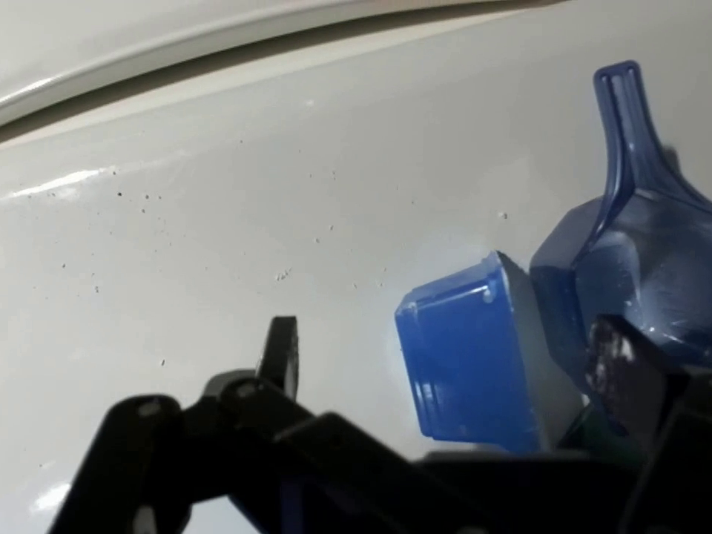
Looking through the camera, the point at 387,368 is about 26.6 centimetres away.
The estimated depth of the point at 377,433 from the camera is 26.8 centimetres.
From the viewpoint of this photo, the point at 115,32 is 27.6 centimetres away.
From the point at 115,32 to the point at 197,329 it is 15.8 centimetres.
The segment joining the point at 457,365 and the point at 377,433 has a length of 7.7 centimetres.
